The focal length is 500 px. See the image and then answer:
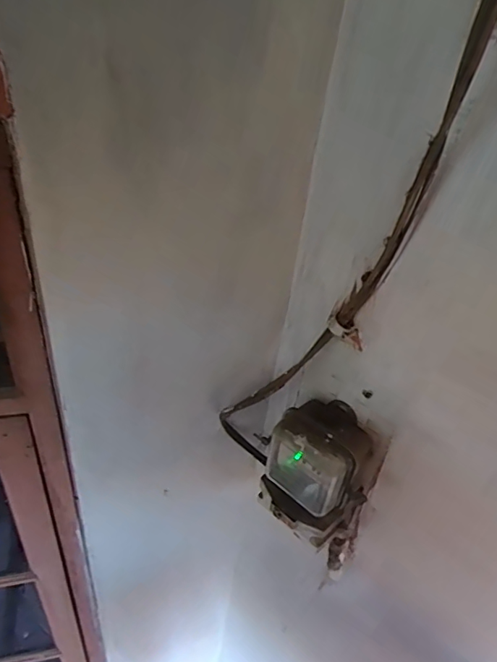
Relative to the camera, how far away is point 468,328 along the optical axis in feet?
1.635

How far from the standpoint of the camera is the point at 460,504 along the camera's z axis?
60.3cm

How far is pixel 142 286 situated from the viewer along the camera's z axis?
0.613m

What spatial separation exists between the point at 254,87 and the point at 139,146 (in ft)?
0.414

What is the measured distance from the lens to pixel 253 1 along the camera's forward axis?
1.484 feet

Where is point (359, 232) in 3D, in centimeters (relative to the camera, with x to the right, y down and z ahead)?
(12.1, -10.7, 54.3)

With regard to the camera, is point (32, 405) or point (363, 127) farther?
point (32, 405)

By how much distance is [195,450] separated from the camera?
813mm

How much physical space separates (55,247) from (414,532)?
59.6cm

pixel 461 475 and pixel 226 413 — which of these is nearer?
pixel 461 475

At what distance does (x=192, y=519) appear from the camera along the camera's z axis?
1013mm

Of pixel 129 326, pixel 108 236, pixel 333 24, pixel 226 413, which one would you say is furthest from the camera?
pixel 226 413

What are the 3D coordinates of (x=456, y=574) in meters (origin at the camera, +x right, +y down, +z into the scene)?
(0.281, 0.330, 0.657)

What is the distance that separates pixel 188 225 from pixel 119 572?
816 millimetres

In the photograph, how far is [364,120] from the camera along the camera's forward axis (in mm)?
491

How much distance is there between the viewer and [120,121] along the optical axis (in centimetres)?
48.0

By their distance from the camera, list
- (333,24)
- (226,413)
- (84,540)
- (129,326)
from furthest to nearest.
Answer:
(84,540)
(226,413)
(129,326)
(333,24)

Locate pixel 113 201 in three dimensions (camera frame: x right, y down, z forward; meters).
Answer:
(-0.144, -0.138, 0.535)

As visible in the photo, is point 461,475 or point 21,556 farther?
point 21,556

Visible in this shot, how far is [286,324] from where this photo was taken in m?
0.680

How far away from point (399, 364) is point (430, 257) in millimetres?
139

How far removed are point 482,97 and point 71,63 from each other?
339mm

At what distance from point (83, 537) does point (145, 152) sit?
0.734m
